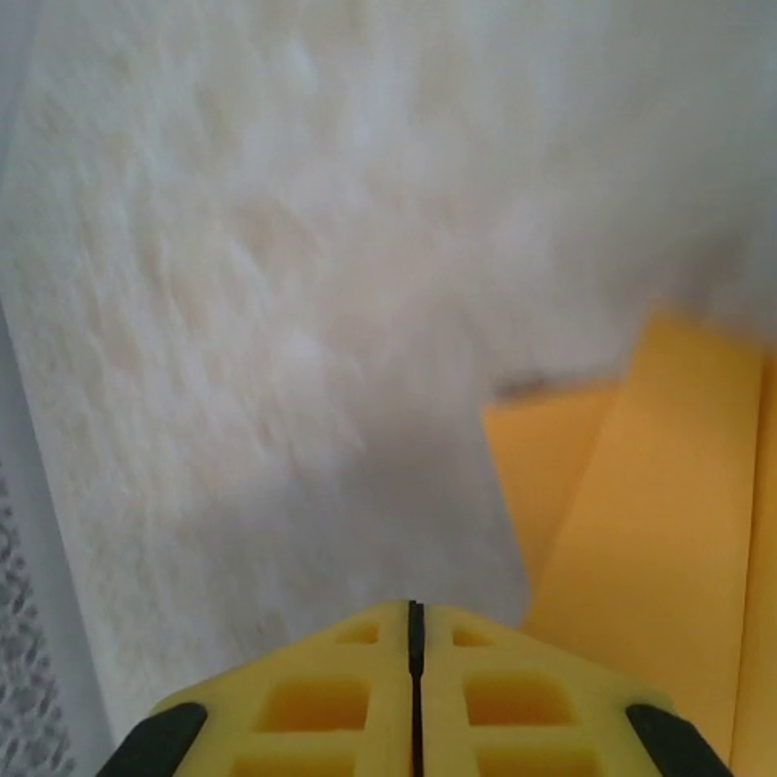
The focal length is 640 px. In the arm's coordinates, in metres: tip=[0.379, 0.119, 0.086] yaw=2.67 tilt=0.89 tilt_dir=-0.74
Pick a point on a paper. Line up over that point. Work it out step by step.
Paper: pixel (706, 536)
Where the gripper would land: (678, 502)
Error right in the picture ≈ 0.014 m
Error up in the picture ≈ 0.001 m
Picture right, in the arm's axes = (cos(yaw), sin(yaw)) = (cos(2.67), sin(2.67)) = (-0.891, 0.454)
Picture up, in the arm's axes = (-sin(yaw), cos(yaw)) = (-0.454, -0.891)
Move = error right * picture right + error up * picture up = 0.014 * (-0.891, 0.454) + 0.001 * (-0.454, -0.891) = (-0.013, 0.005) m
Target = tip + move = (0.379, 0.119) + (-0.013, 0.005) = (0.366, 0.124) m
Distance to move = sqrt((-0.013)^2 + 0.005^2) = 0.014 m
Lined up already (within 0.02 m)? 0.014 < 0.02, so yes
